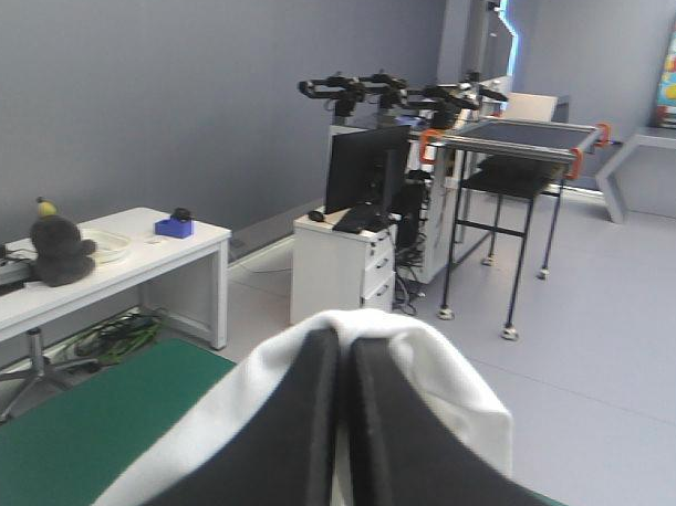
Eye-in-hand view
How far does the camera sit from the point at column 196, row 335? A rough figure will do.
109 inches
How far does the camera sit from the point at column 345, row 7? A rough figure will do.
152 inches
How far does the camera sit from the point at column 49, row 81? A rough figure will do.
86 inches
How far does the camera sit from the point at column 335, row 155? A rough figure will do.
100 inches
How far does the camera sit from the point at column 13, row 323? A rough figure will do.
64 inches
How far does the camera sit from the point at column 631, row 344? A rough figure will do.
116 inches
